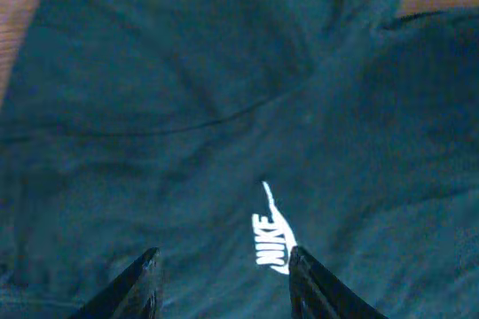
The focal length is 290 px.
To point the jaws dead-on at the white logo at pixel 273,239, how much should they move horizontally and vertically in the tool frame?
Right: 1.0 in, down: 1.2 in
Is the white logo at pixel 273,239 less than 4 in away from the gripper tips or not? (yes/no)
Yes
